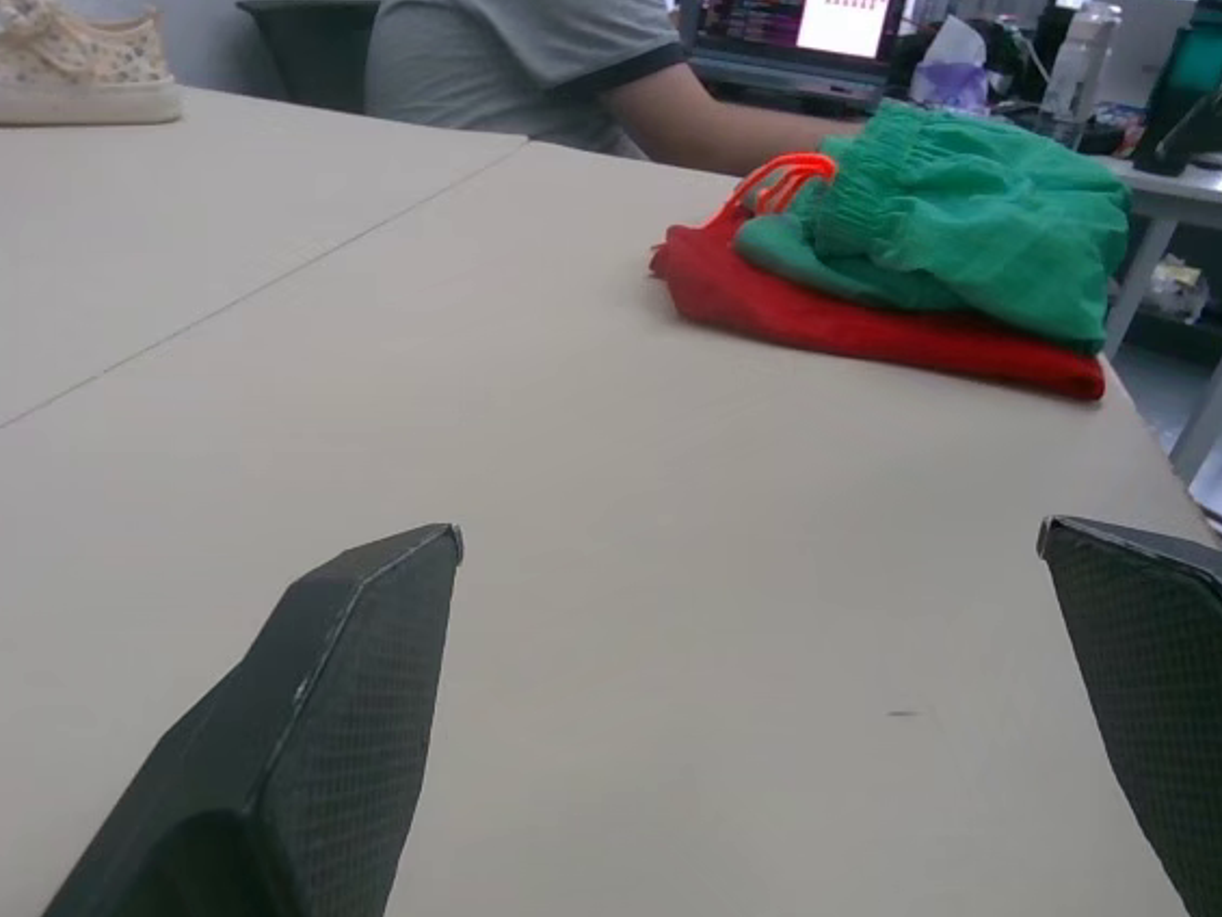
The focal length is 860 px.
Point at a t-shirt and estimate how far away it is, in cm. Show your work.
Location: (487, 46)
Endpoints: (376, 18), (674, 64)
Apparent size = √((674 − 376)² + (64 − 18)²) = 302 px
True size ≈ 33.0 cm
Distance from the camera = focal length × true size / apparent size = 860 × 33.0 / 302 = 94.0 cm
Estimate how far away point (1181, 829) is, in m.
0.075
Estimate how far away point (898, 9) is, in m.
1.460
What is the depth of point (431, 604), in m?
0.091
